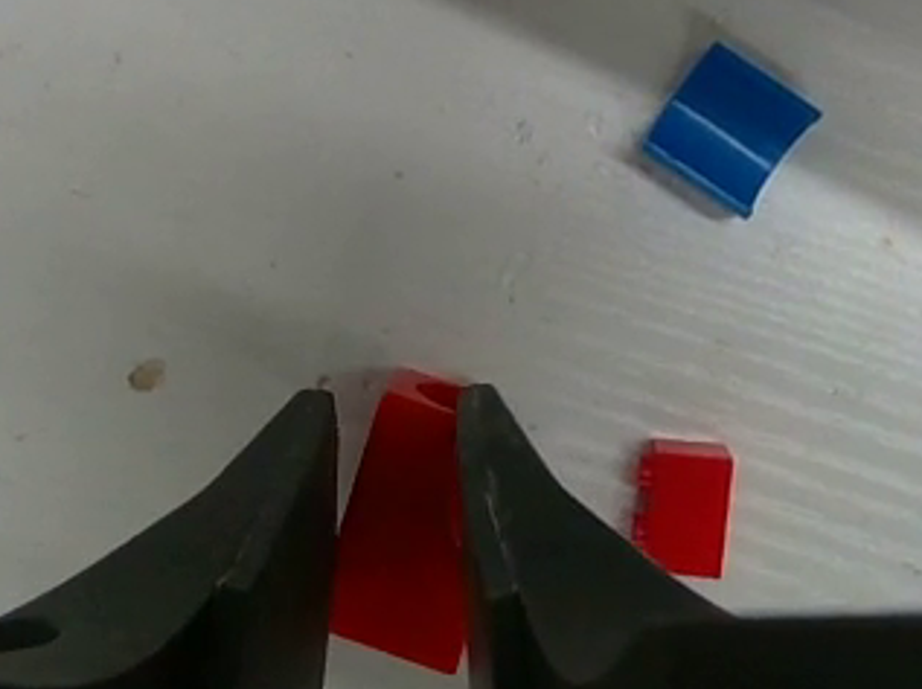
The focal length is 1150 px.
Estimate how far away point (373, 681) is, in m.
0.159
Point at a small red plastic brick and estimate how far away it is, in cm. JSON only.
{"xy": [682, 516], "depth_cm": 14.8}
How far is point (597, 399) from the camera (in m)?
0.152
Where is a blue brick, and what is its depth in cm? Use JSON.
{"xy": [728, 126], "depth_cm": 14.2}
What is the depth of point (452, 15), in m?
0.150
